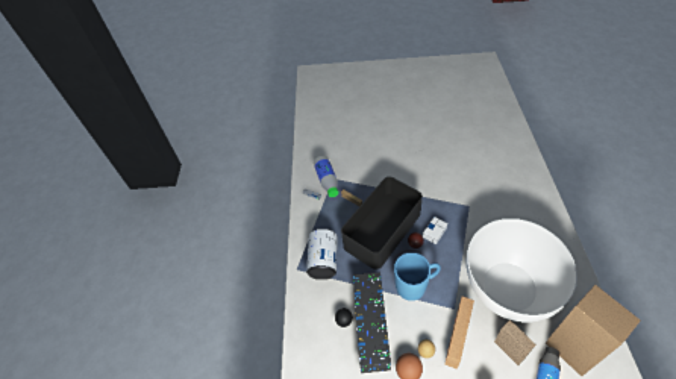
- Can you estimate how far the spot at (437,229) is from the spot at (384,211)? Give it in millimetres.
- 160 mm
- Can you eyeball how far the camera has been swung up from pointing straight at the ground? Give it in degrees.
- 37 degrees
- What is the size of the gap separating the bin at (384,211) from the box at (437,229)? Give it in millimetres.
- 41 mm
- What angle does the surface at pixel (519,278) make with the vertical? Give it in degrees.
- 89 degrees
